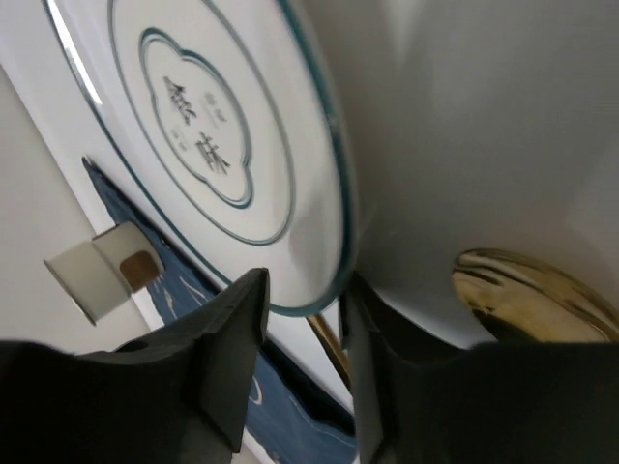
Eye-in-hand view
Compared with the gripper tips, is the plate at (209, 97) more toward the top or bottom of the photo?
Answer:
The plate at (209, 97) is nearer the top of the photo than the gripper tips.
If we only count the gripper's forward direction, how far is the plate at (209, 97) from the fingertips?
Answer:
About 4.6 centimetres.
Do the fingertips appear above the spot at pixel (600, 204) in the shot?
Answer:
No.
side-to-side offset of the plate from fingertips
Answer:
For the plate: 3.5 centimetres left.
